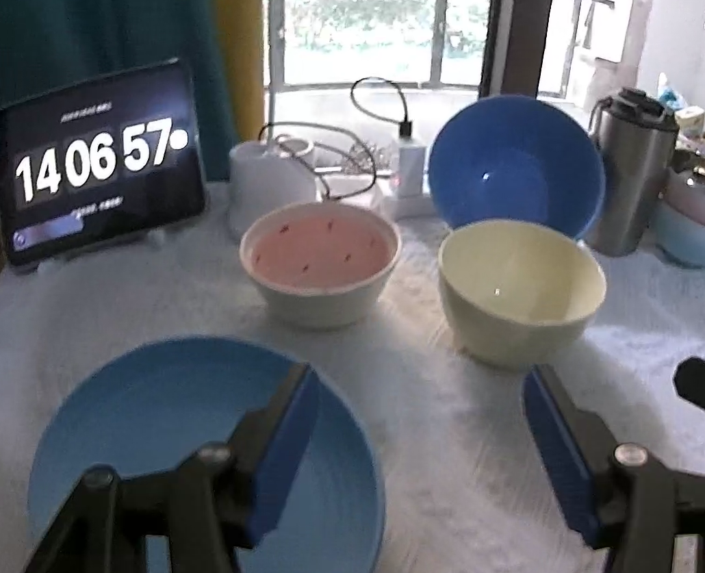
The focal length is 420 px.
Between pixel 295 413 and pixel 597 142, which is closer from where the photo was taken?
pixel 295 413

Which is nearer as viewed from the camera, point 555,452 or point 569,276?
point 555,452

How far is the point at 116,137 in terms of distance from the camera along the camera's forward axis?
1.203 ft

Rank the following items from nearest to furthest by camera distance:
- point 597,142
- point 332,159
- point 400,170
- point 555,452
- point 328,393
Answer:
point 555,452 < point 328,393 < point 597,142 < point 400,170 < point 332,159

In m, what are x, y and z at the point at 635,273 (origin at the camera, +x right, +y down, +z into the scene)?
(0.284, -0.011, 0.354)

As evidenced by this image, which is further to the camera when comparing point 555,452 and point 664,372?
point 664,372

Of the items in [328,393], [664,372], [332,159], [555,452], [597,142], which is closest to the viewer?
[555,452]

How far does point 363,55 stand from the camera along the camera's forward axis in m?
1.760

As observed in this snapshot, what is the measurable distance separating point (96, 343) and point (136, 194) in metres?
0.165

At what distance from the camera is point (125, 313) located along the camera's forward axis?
32.0 centimetres

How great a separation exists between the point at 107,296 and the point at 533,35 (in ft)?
1.975

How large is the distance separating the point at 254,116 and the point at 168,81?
0.361 ft

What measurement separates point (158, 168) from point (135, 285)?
12.5 cm

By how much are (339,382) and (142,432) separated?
0.135 meters

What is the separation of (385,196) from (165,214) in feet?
0.755

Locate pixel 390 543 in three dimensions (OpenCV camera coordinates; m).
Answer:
(0.015, 0.134, 0.189)

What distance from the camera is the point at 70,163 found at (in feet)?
1.150

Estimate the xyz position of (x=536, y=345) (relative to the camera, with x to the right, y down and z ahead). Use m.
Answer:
(0.110, 0.036, 0.234)

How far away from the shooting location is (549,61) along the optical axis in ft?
5.999

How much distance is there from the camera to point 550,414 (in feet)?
0.294

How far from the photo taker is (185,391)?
241mm

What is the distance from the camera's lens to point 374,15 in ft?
5.351

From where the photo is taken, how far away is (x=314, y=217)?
351 millimetres
